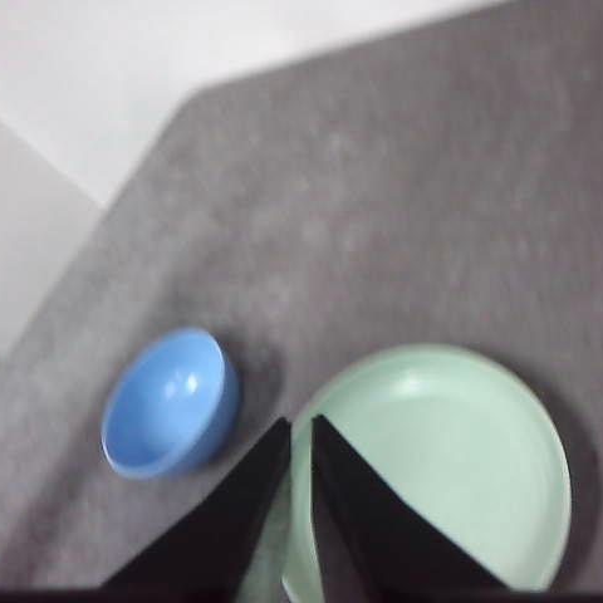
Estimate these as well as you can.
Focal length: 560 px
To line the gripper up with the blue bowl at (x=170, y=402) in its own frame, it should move 4.9 inches to the left and 8.6 inches down.
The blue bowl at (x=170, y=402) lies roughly 17.5 inches from the fingertips.
